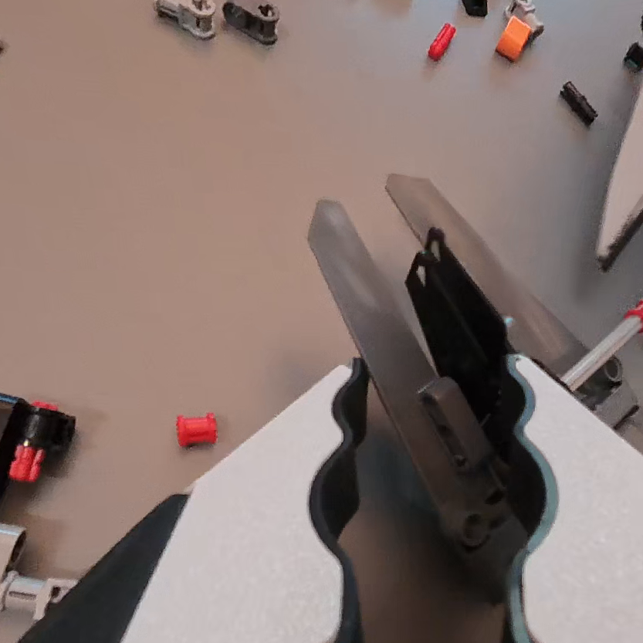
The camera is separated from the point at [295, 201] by nineteen centimetres.
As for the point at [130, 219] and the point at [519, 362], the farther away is the point at [130, 219].
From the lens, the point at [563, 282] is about nineteen centimetres away.
